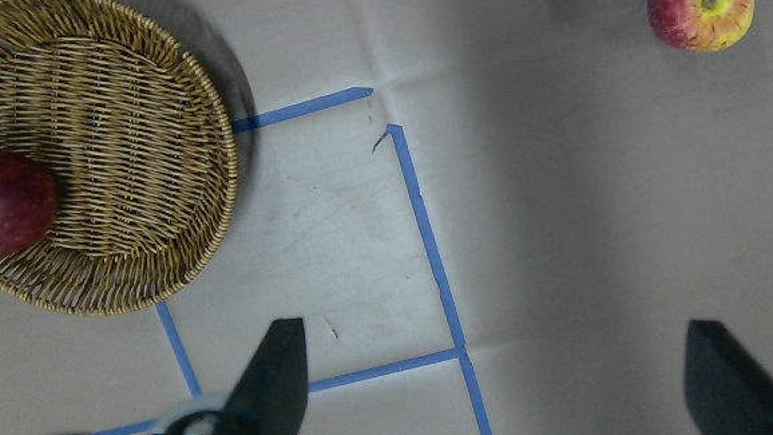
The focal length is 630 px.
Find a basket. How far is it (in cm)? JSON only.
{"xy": [104, 99], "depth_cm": 45.9}
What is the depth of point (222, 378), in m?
0.53
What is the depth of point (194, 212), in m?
0.48
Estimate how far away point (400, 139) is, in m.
0.48
